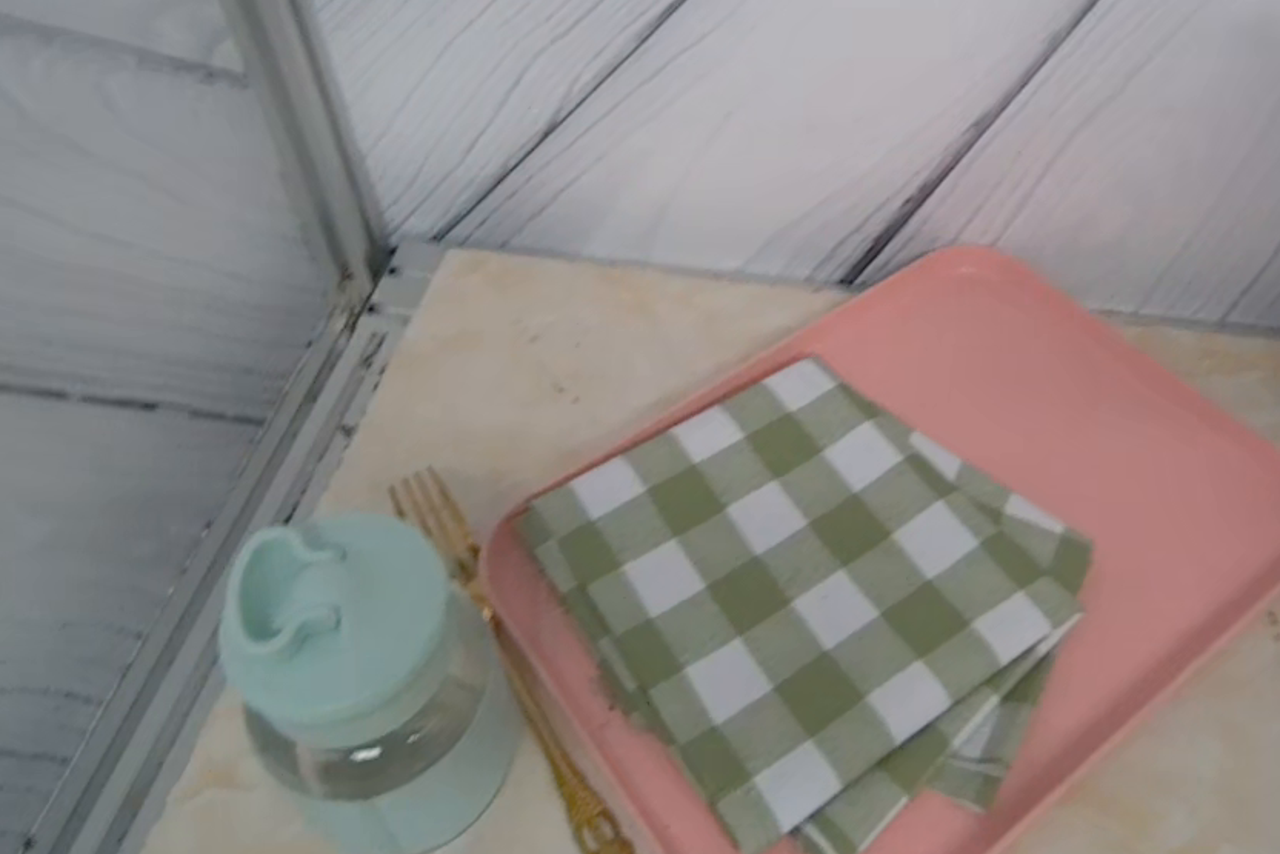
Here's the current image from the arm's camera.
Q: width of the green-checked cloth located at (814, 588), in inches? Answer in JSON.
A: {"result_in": 7.0}
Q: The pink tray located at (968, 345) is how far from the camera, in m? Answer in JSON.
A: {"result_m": 0.494}
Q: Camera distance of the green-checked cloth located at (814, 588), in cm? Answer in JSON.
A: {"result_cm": 40.0}
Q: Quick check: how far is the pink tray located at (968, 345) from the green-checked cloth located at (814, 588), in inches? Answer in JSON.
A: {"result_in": 6.2}
